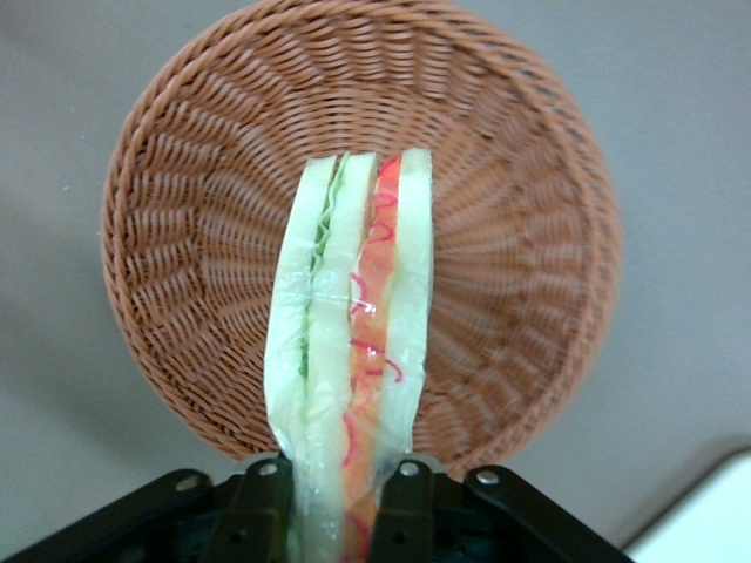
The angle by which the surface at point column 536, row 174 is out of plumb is 26°.
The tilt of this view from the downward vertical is 15°.
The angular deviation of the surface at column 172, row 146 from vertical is 34°.
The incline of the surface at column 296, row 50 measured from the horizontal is 61°.
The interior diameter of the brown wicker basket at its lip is 10.6 inches.
